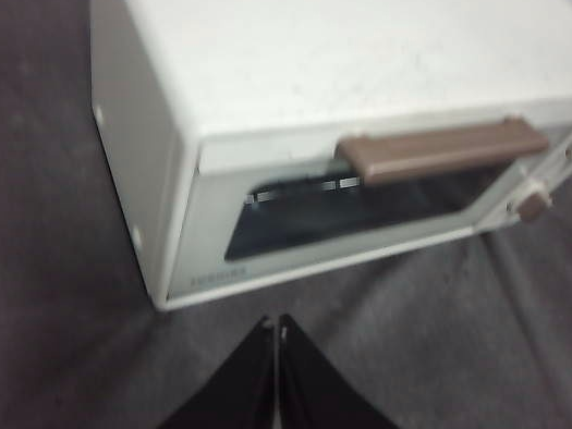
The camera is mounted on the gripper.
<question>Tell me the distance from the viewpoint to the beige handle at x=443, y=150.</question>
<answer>~26.5 centimeters</answer>
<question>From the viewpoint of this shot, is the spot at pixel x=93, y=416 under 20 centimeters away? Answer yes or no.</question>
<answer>No</answer>
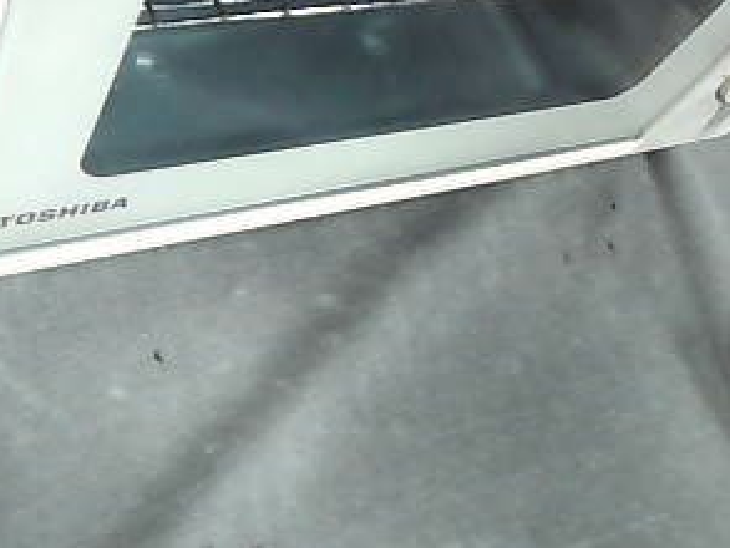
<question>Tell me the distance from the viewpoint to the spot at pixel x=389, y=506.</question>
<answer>~38.9 centimeters</answer>
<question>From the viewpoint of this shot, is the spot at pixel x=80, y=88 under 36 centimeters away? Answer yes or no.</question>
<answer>Yes</answer>
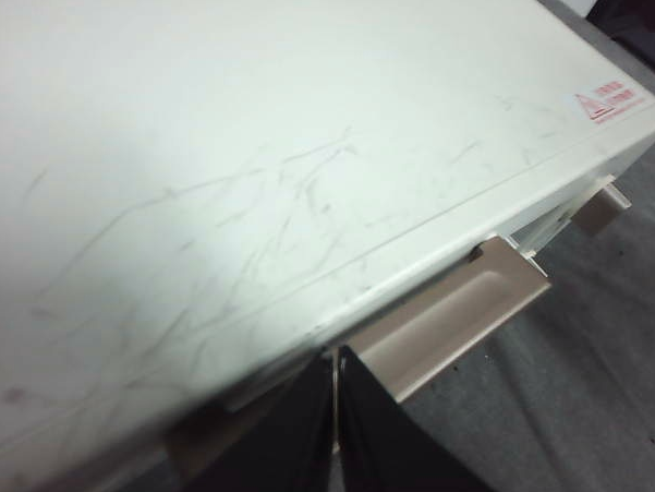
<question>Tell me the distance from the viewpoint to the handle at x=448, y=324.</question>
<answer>~16.0 centimeters</answer>
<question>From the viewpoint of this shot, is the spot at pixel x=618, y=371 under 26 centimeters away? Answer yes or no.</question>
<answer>No</answer>
